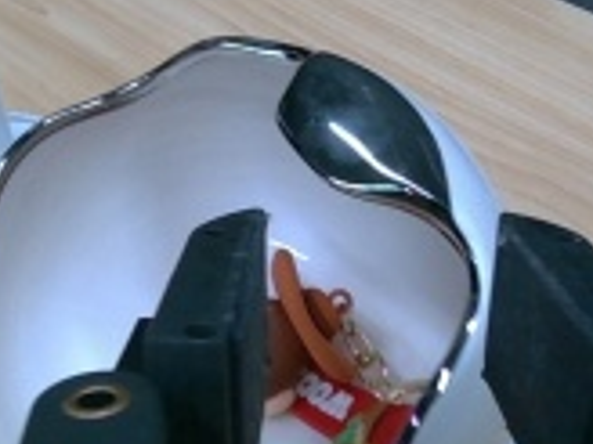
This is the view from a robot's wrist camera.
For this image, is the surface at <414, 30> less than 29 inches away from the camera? Yes
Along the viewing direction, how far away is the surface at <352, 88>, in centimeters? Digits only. 15.9
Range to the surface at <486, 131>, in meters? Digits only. 0.328
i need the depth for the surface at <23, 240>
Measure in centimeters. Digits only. 20.4
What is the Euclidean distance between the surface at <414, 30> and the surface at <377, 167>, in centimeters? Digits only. 24.6
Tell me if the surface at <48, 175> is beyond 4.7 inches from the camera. Yes
